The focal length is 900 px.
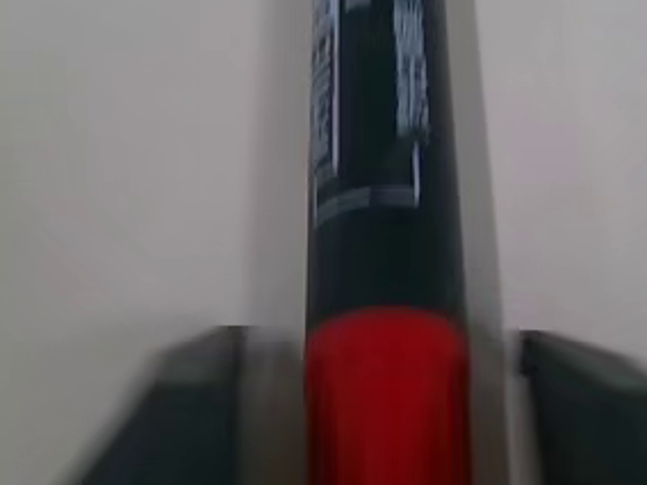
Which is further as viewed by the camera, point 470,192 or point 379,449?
point 470,192

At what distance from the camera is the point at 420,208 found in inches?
3.83

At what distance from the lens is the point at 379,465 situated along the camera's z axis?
0.265ft

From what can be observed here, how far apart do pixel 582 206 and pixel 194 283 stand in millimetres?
49

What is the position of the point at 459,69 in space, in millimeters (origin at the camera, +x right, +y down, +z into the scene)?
(19, -24, 128)

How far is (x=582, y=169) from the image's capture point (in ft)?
0.38

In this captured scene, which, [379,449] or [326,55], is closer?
[379,449]

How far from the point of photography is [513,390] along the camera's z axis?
0.10 m

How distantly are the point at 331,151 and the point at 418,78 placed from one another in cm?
1.3

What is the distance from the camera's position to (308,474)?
0.280 feet

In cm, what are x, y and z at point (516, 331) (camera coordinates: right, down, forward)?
(2.3, 1.1, 10.6)

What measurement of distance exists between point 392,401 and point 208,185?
0.149 ft

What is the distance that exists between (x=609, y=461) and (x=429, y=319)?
2.3 centimetres

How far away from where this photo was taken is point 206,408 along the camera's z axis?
7.9cm

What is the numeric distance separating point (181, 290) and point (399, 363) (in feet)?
0.11

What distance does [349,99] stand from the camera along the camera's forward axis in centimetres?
10.5

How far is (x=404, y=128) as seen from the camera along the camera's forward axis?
10.4 centimetres

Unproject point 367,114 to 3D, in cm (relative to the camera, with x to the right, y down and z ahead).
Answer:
(0.5, -1.4, 10.3)

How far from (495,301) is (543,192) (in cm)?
1.7

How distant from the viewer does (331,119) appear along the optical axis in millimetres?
105
